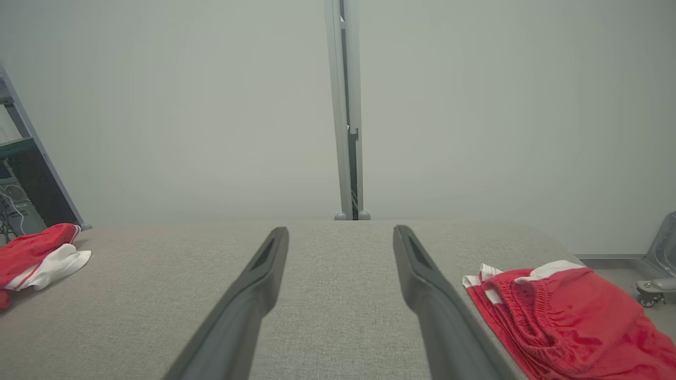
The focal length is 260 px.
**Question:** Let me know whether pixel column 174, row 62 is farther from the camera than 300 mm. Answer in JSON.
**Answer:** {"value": true}

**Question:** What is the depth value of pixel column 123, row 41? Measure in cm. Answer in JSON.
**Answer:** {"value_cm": 66.4}

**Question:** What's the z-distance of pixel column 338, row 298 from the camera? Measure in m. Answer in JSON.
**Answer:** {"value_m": 0.330}

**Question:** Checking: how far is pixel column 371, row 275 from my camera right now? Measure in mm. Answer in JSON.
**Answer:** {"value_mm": 367}

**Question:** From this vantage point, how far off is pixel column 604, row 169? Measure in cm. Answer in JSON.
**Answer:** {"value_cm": 68.8}

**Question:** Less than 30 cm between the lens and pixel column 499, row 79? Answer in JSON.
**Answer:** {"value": false}

